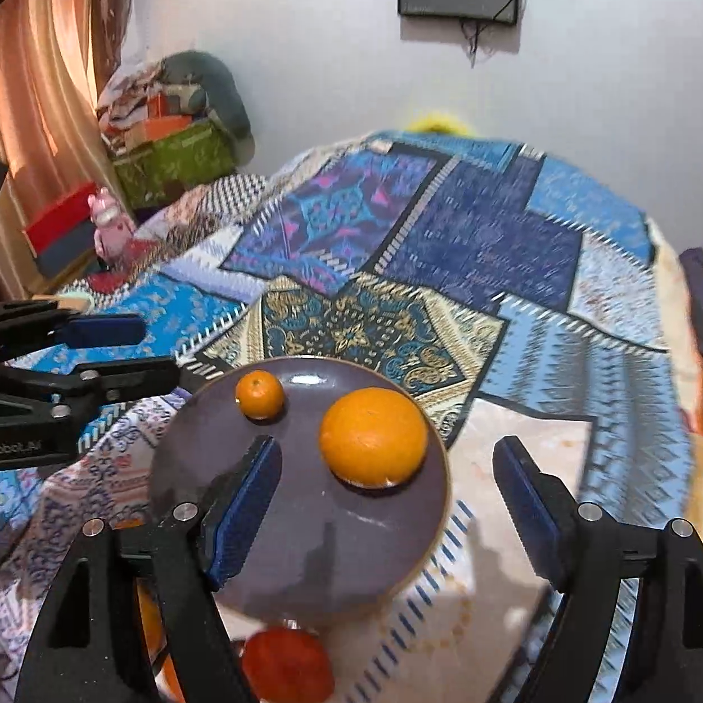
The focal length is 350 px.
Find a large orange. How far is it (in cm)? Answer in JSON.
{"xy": [374, 437], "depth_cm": 19.0}
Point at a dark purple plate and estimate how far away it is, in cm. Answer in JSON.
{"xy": [306, 534], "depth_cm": 18.4}
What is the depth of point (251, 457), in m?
0.096
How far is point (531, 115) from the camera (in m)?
0.913
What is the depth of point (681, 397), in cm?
22.7
